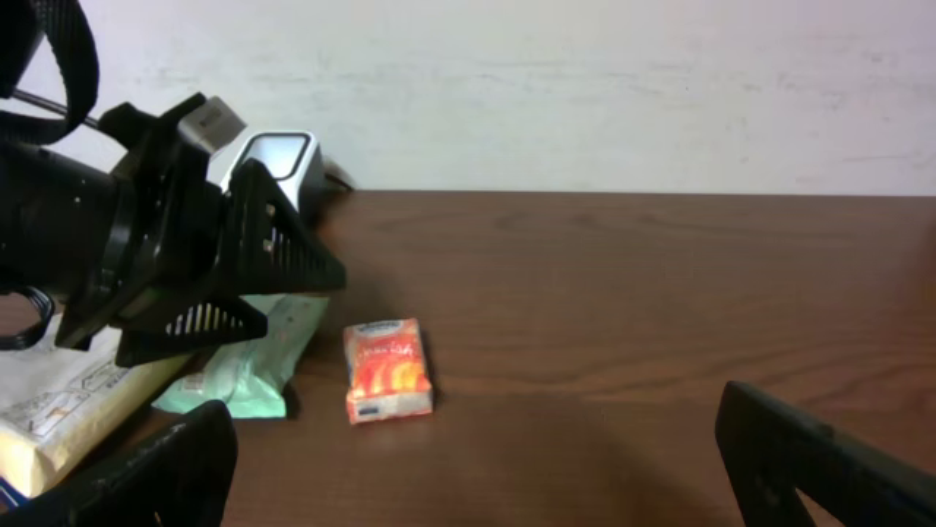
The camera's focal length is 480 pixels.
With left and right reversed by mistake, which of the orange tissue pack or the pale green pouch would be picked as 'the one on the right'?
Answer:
the pale green pouch
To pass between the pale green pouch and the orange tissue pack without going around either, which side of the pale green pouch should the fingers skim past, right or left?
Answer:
right
